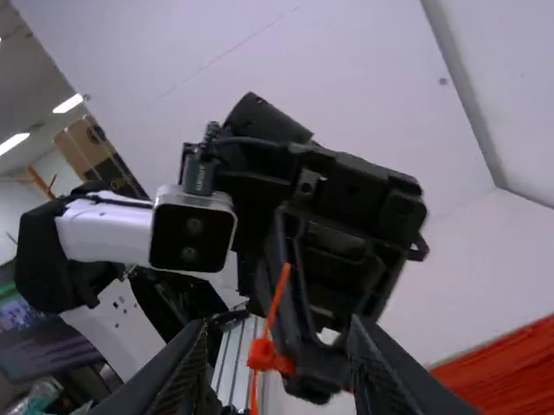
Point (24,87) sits 324.1 cm from the camera.
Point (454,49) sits 74.4 cm from the camera.
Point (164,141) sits 80.7 cm from the camera.
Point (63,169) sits 312.4 cm from the camera.
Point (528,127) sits 65.5 cm from the camera.
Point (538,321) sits 48.0 cm from the camera.
